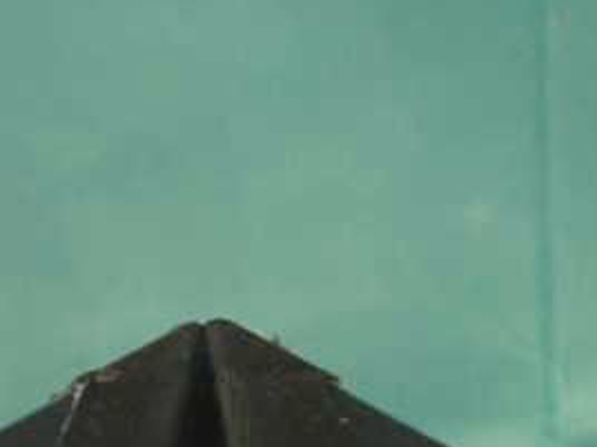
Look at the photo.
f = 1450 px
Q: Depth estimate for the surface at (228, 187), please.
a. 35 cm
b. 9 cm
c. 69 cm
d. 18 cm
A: a
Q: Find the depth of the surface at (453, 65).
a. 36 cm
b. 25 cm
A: a
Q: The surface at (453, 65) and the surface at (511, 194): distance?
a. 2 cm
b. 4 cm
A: b
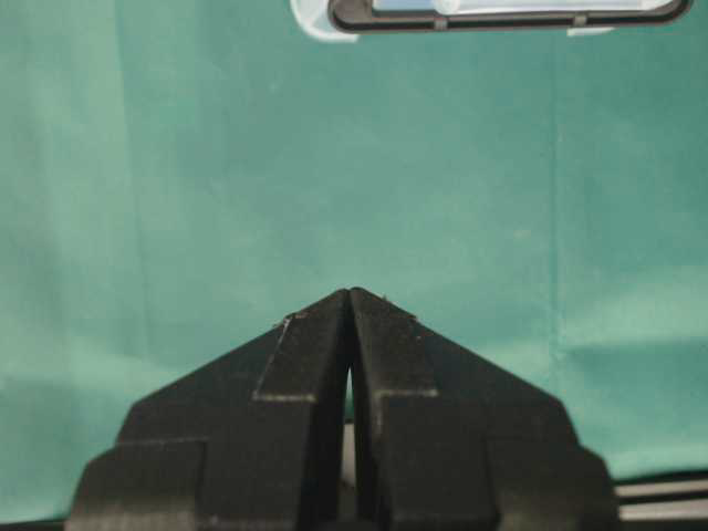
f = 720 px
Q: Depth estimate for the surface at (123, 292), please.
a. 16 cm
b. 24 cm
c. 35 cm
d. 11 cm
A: c
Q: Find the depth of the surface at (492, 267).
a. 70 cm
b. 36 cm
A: b
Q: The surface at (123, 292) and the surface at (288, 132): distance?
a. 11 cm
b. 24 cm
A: a
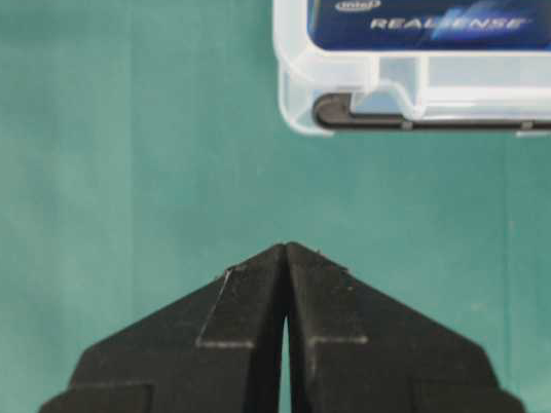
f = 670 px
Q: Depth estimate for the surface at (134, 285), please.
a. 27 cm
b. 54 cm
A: a
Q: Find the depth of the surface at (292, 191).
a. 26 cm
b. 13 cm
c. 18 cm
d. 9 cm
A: a
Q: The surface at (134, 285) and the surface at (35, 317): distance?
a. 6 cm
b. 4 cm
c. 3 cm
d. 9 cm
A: b
